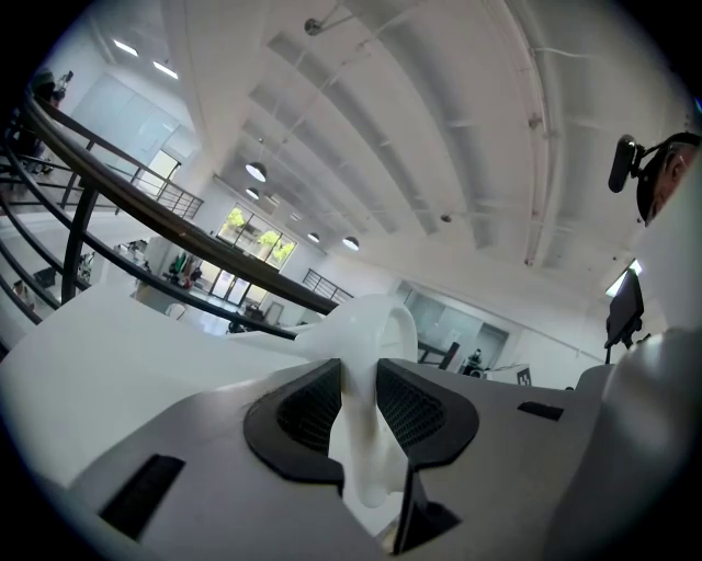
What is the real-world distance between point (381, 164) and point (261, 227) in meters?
5.804

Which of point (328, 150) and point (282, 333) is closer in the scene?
point (282, 333)

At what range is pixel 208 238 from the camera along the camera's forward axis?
17.95 inches

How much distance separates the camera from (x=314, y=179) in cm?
499.3

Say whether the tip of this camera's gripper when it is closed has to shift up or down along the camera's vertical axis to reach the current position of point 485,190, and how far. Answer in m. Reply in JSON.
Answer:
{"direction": "up", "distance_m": 1.792}

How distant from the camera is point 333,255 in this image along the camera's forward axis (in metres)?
7.850

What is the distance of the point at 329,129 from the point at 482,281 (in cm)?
519.8

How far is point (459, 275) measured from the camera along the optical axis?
13.172ft

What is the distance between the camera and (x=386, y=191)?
4.316m

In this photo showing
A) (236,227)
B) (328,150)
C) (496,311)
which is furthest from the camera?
(236,227)

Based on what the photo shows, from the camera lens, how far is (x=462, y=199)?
288.8 centimetres

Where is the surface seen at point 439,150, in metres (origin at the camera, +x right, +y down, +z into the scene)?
(1.520, -2.355, 2.358)

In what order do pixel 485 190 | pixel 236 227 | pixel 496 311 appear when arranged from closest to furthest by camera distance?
1. pixel 485 190
2. pixel 496 311
3. pixel 236 227

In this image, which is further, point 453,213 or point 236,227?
point 236,227

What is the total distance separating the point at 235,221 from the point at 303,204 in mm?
3042

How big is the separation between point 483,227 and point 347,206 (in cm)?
438.1

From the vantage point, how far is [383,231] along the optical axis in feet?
20.778

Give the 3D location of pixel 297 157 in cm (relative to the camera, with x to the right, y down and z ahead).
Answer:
(-174.1, -376.2, 422.6)

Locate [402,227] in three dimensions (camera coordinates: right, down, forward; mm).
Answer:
(1653, -1882, 5594)

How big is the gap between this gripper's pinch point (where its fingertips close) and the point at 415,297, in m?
6.643

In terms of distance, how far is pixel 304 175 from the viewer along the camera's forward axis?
192.50 inches

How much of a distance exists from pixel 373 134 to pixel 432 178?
1.586 meters

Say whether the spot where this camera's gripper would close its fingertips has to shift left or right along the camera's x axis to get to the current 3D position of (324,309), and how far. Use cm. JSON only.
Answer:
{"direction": "left", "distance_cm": 16.4}

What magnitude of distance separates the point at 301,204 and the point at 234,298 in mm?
4839

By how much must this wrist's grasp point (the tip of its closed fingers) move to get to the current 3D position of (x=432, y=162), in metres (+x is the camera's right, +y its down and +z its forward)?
(1.536, -2.407, 2.614)

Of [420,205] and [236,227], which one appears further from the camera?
[236,227]

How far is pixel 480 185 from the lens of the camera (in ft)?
8.067
